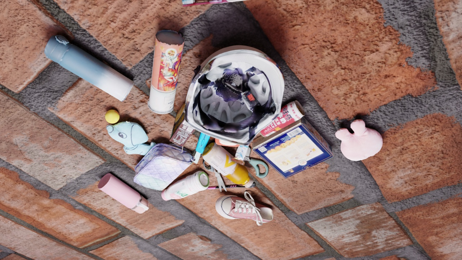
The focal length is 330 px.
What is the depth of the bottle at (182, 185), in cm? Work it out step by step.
Opposite edges: (162, 198), (208, 176)
True span ≈ 18.2 cm
Apparent span = √((208 - 162)² + (198 - 176)²) = 51 px
Distance from the camera = focal length × true span / apparent span = 330 × 18.2 / 51 = 117.8 cm
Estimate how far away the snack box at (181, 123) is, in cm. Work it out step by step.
Opposite edges: (184, 103), (174, 143)
True span ≈ 11.5 cm
Apparent span = √((184 - 174)² + (143 - 103)²) = 41 px
Distance from the camera = focal length × true span / apparent span = 330 × 11.5 / 41 = 92.6 cm
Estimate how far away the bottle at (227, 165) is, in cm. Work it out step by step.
Opposite edges: (205, 148), (252, 184)
True span ≈ 19.2 cm
Apparent span = √((252 - 205)² + (184 - 148)²) = 59 px
Distance from the camera = focal length × true span / apparent span = 330 × 19.2 / 59 = 107.4 cm
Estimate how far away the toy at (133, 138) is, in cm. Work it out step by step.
Opposite edges: (116, 123), (145, 154)
True span ≈ 13.2 cm
Apparent span = √((145 - 116)² + (154 - 123)²) = 42 px
Distance from the camera = focal length × true span / apparent span = 330 × 13.2 / 42 = 103.7 cm
